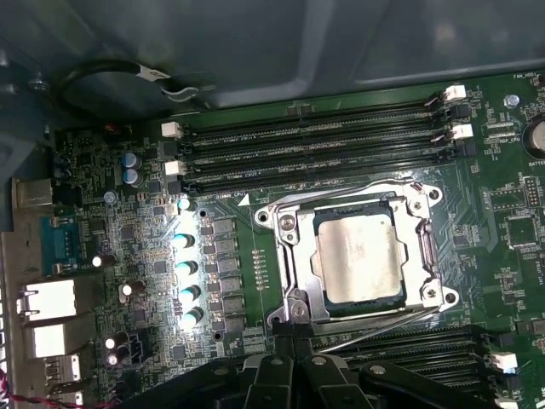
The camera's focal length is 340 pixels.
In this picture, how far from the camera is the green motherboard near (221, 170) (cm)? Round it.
19
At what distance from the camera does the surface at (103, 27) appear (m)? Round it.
0.12
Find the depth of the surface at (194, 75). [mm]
161
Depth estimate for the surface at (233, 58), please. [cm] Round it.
15
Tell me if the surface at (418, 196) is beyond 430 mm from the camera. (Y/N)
N
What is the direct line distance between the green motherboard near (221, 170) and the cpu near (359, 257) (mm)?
88
